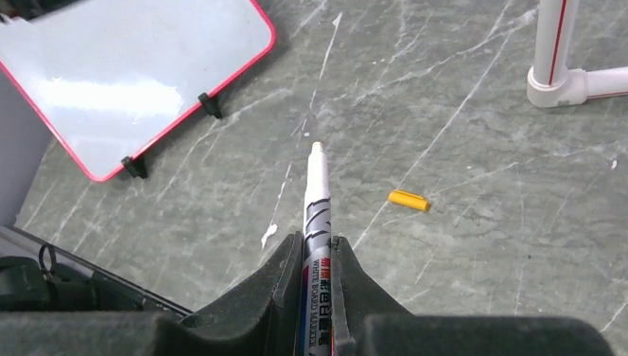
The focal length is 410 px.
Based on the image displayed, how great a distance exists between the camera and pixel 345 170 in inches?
19.08

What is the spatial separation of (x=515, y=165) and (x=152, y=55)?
486 mm

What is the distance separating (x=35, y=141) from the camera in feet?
2.532

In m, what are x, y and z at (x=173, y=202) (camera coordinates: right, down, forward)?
(-0.198, 0.034, 0.587)

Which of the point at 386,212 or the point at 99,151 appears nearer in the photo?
the point at 386,212

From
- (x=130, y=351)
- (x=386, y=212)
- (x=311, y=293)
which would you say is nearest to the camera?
(x=130, y=351)

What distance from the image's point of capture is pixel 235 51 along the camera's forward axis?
1.850 feet

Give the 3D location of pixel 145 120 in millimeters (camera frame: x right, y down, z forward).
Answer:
(-239, -81, 595)

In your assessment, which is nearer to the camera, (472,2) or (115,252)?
(472,2)

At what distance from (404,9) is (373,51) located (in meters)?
0.065

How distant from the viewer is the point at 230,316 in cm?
7.5

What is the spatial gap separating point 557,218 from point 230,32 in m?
0.454

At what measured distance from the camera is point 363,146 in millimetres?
484

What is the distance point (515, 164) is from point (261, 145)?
12.20 inches

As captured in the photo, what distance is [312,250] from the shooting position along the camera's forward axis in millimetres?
135

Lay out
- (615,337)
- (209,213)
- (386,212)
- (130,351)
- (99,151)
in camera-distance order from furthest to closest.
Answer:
(99,151), (209,213), (386,212), (615,337), (130,351)

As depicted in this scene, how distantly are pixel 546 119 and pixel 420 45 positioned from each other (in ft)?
0.554

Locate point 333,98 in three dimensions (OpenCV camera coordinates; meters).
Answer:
(0.025, -0.099, 0.521)

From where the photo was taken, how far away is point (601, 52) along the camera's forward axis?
1.313ft

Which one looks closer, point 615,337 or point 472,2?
point 615,337

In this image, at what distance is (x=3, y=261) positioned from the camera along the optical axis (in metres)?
0.492

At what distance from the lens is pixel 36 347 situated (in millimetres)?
33

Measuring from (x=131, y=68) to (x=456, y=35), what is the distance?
1.423 feet
